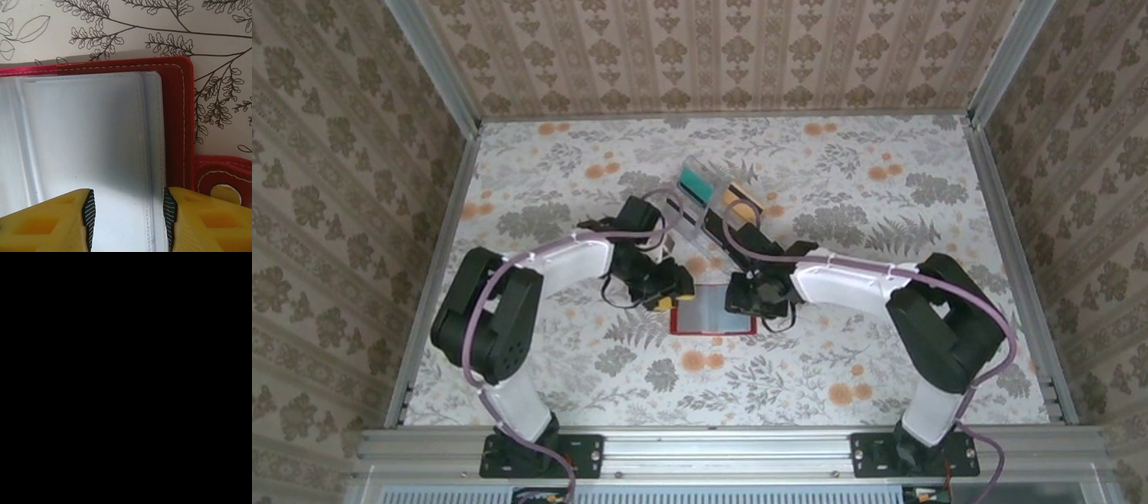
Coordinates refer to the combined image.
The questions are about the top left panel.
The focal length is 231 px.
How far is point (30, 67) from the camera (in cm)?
10.9
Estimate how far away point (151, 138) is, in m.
0.093
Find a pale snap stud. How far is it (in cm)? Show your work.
Location: (223, 193)
Endpoints: (212, 188), (241, 197)
Span in the image = √((241 − 212)² + (197 − 188)²) = 30 px
Real span ≈ 1.1 cm
Depth = focal length × real span ÷ span in the image = 231 × 1.1 ÷ 30 = 8.5 cm
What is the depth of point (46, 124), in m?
0.106
